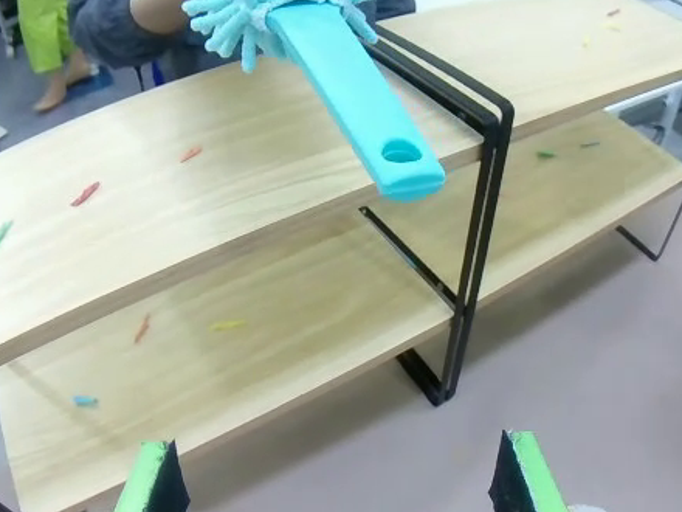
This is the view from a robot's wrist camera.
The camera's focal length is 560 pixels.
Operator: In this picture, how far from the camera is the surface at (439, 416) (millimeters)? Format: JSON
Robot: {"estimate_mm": 586}
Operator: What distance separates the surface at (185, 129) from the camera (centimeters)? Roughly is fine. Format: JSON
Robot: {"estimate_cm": 37}
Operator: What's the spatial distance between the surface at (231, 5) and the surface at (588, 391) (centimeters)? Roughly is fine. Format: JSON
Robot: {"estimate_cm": 55}
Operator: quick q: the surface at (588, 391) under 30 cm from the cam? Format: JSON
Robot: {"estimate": false}
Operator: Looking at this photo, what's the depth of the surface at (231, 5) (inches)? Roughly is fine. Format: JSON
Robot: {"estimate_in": 11}
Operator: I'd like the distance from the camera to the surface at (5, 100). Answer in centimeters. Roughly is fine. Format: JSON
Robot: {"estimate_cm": 308}
